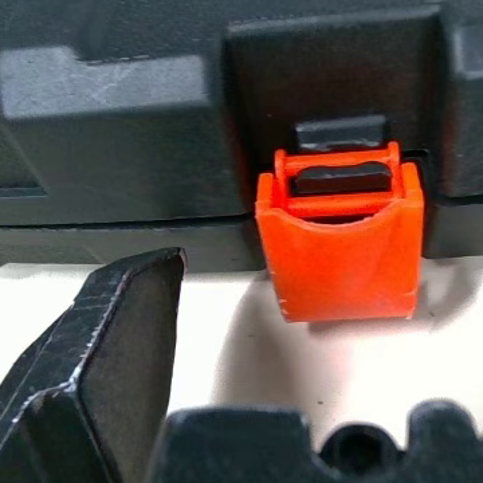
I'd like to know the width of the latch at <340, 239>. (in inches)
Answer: My estimate is 1.1in.
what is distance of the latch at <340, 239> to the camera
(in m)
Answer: 0.086m or so.
